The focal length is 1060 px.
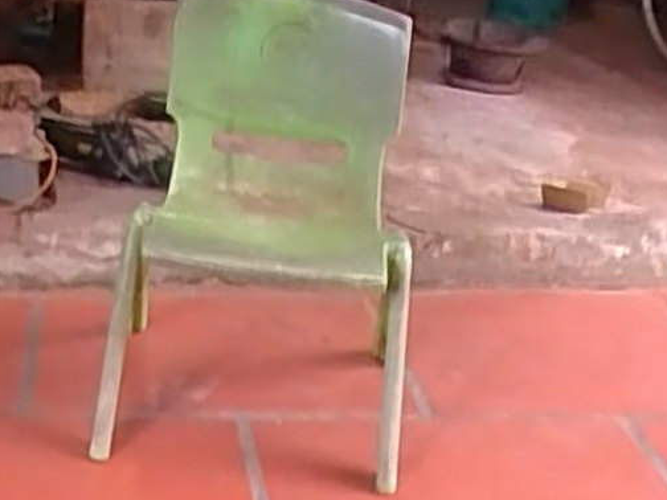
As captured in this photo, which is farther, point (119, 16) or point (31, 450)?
point (119, 16)

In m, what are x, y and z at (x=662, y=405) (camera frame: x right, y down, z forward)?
(0.466, 0.221, 1.538)

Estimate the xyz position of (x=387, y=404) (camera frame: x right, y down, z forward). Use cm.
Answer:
(6.3, 18.2, 125.8)

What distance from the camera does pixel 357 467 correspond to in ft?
4.118

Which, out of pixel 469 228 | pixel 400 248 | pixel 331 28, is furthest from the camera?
pixel 469 228

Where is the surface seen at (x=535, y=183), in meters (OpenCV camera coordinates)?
(0.405, -0.135, 2.162)

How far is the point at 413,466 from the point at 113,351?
39.7cm

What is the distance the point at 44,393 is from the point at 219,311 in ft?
1.028

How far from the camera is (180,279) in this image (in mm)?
1595

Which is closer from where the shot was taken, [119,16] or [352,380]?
[352,380]

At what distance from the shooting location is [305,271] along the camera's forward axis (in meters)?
1.121

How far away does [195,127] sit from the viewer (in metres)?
1.324

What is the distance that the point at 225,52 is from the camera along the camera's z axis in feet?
4.204

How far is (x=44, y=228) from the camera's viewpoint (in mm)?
1532

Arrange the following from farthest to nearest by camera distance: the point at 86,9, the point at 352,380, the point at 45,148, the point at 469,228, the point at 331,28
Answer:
the point at 86,9 > the point at 469,228 > the point at 45,148 > the point at 352,380 > the point at 331,28

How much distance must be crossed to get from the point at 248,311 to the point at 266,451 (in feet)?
1.164

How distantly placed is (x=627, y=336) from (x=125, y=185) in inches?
33.27

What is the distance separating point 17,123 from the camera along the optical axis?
157.9cm

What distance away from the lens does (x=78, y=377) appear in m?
1.351

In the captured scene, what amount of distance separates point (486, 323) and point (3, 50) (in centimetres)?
141.4

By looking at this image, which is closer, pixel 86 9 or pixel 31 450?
pixel 31 450

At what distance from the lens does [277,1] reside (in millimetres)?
1282

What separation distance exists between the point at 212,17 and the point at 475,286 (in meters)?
0.746
